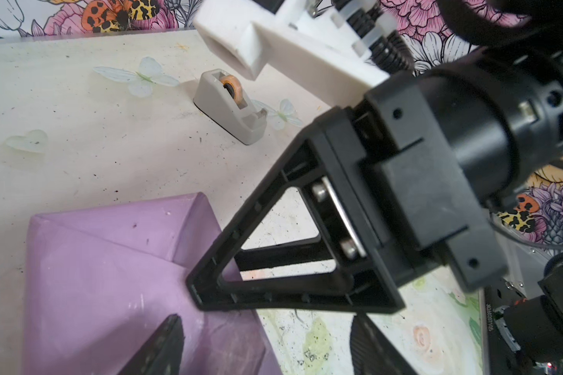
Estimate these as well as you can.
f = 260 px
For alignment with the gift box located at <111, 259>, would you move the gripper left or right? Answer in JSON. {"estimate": "left"}
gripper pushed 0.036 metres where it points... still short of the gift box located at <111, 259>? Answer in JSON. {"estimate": false}
